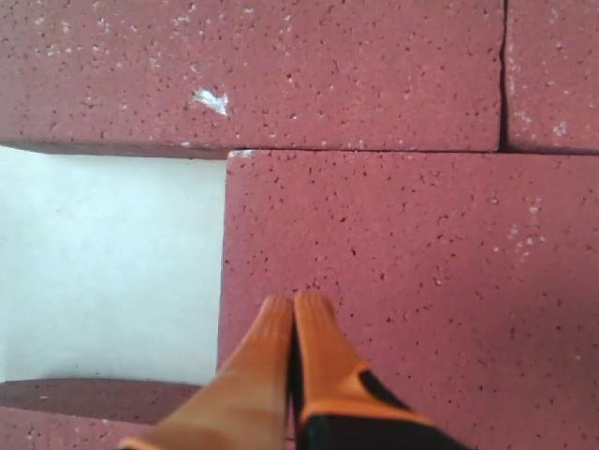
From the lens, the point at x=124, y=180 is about 0.262 meters away.
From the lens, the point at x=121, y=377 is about 0.257 meters away.
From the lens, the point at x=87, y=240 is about 0.264 meters away.
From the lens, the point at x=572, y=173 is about 0.179 meters away.
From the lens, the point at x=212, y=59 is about 0.205 meters away.
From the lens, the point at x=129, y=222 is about 0.260 meters away.
